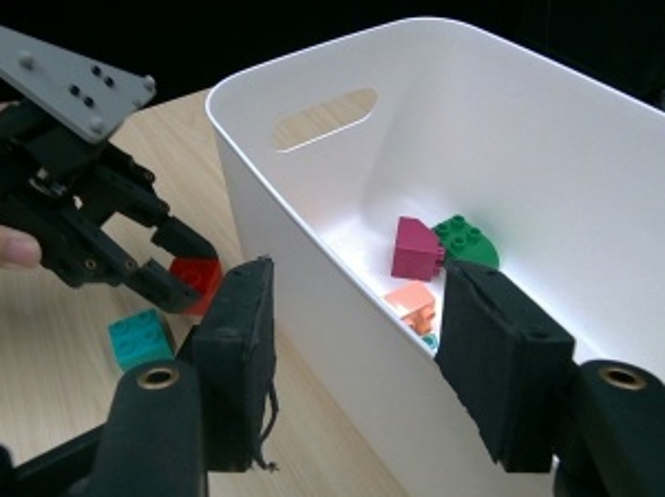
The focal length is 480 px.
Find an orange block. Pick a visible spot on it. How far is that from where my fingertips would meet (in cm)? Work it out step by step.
Where the fingertips would meet: at (355, 292), depth ≈ 11.2 cm
Orange block: at (409, 299), depth ≈ 29.6 cm
Ahead = object depth − fingertip depth = 29.6 − 11.2 = 18.4 cm
Right of the fingertips ≈ 4.8 cm
Down from the fingertips ≈ 1.5 cm
Straight-line distance = √(ahead² + right² + down²) = √(18.4² + 4.8² + 1.5²) = 19.1 cm
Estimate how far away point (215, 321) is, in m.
0.076
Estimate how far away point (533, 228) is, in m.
0.320
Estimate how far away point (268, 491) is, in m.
0.259
